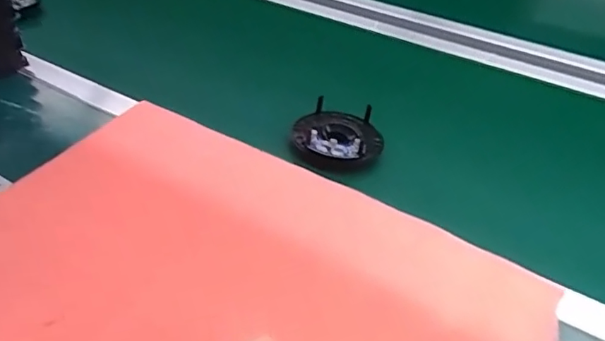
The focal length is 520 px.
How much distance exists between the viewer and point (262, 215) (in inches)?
19.36

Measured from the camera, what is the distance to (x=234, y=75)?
3.520 feet

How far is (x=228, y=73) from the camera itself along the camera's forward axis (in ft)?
3.513

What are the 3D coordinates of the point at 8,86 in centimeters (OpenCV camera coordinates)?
(-36.1, -10.4, 60.3)

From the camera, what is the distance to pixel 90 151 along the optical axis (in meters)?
0.517

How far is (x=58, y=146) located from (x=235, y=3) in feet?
1.610

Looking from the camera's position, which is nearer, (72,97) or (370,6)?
(72,97)

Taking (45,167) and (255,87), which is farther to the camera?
(255,87)

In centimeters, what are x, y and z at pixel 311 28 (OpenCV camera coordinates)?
(1.3, -26.0, 97.1)

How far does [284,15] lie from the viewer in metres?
0.946

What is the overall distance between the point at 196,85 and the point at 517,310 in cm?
84.2

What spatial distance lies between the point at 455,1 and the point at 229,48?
0.740m

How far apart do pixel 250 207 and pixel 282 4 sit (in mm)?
529

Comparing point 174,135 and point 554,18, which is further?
point 554,18

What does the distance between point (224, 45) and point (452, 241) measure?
0.683 meters

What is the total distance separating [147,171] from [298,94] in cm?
66.1

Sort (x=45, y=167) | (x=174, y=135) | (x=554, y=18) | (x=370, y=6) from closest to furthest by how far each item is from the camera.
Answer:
(x=45, y=167)
(x=174, y=135)
(x=370, y=6)
(x=554, y=18)

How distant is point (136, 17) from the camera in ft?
3.513

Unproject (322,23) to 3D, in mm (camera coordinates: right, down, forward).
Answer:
(32, -265, 962)

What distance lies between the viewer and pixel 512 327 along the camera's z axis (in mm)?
430

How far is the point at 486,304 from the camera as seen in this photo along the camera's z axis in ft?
1.454

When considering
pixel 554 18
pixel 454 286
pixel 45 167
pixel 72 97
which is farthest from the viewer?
pixel 554 18

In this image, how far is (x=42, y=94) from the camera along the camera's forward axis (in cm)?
61.1
